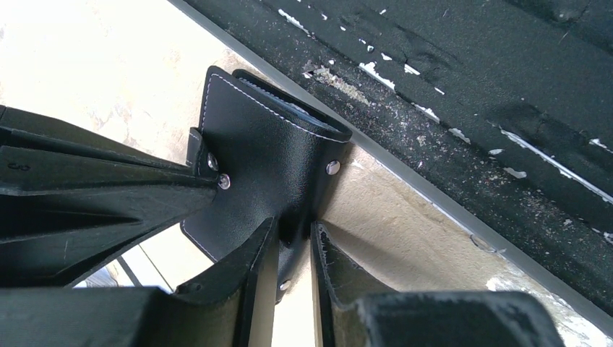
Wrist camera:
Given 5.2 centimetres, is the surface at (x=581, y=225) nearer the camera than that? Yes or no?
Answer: no
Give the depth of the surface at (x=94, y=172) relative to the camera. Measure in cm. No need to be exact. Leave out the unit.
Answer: 11
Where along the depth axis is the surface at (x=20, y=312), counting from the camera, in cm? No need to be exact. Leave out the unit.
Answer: 3
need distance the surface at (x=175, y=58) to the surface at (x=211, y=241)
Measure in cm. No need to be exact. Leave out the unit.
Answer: 11
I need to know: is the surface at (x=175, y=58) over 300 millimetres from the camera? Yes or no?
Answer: no
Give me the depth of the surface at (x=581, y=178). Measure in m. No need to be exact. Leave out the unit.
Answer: 0.09
